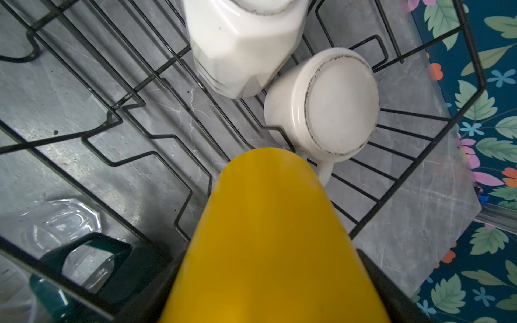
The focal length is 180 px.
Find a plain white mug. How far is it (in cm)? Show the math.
Position in the image: (322, 100)
Edges: (291, 141), (370, 67)
Size in pixels = √((370 - 291)² + (141 - 67)²) = 108 px
Actual size ≈ 7.9 cm
Depth = focal length · actual size / size in pixels = 180 · 7.9 / 108 = 13.2 cm
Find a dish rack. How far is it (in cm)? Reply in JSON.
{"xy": [103, 306], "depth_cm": 10.3}
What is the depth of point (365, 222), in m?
0.153
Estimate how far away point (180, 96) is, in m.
0.201
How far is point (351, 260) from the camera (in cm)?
6.4
